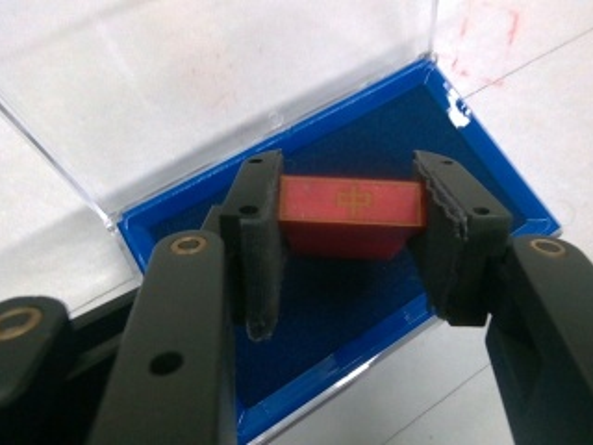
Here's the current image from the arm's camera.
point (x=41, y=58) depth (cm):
17
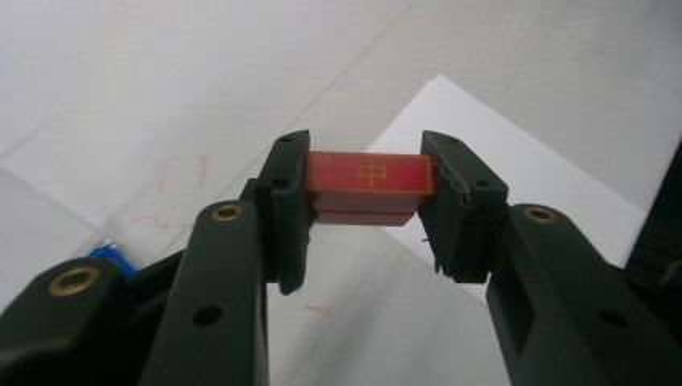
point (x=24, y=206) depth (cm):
19
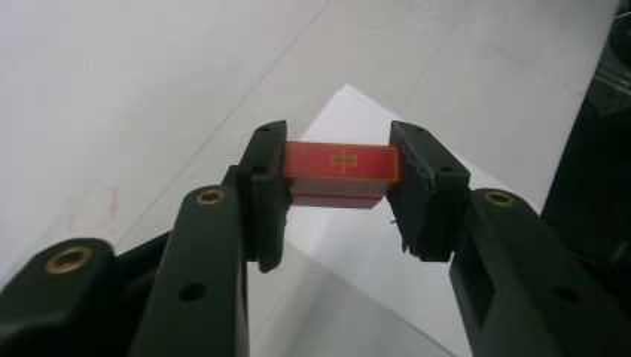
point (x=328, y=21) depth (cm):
24
